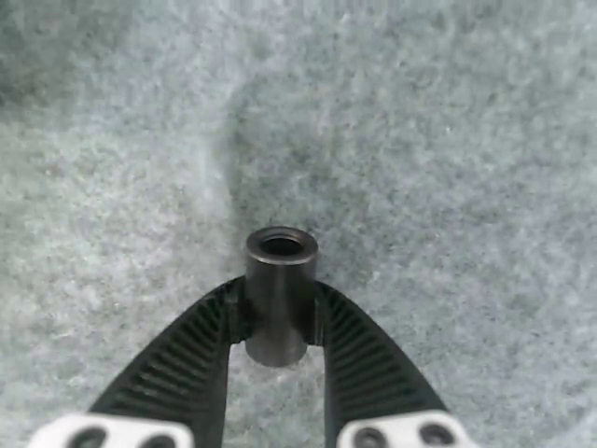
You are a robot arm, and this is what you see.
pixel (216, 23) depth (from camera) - 4.4 in.
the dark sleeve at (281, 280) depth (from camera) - 4.2 in.
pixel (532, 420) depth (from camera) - 5.6 in.
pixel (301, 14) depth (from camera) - 4.4 in.
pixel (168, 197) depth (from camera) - 4.9 in.
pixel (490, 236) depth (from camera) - 5.0 in.
